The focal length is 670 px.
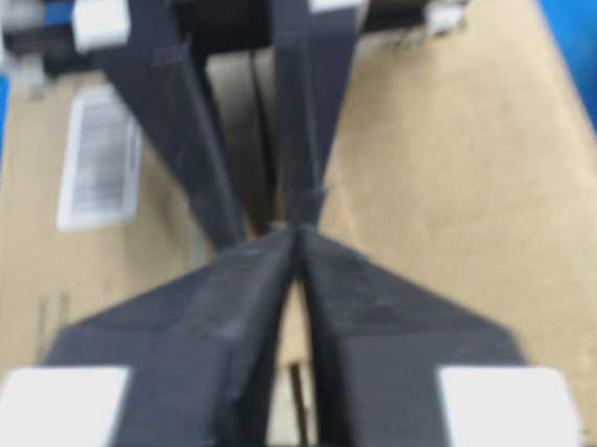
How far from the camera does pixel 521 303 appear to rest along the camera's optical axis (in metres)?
0.18

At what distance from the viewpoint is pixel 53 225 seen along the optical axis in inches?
8.99

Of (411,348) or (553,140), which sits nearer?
(411,348)

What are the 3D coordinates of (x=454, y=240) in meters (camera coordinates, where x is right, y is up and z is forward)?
(0.044, -0.005, 0.191)

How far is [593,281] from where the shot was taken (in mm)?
180

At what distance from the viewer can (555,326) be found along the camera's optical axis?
175 millimetres

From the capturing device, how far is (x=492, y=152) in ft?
0.67

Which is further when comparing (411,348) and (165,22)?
(165,22)

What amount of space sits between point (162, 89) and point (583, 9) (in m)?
0.27

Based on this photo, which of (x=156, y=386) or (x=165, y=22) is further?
(x=165, y=22)

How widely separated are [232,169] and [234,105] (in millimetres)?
28

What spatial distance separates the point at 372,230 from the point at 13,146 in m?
0.14

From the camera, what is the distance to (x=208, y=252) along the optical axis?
0.688 feet

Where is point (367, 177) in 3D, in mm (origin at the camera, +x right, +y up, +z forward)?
(21, 14, 208)

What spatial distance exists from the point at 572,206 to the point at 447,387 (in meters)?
0.15

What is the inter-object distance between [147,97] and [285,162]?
0.04 metres

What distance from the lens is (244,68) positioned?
24.7cm

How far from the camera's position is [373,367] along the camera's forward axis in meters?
0.06

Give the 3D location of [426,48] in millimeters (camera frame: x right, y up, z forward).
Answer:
(43, 59, 227)

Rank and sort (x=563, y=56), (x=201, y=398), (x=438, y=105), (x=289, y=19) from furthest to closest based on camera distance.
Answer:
(x=563, y=56) → (x=438, y=105) → (x=289, y=19) → (x=201, y=398)

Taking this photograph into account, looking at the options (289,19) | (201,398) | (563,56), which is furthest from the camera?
(563,56)

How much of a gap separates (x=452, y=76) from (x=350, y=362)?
0.17 meters

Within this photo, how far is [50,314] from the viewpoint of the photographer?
211mm
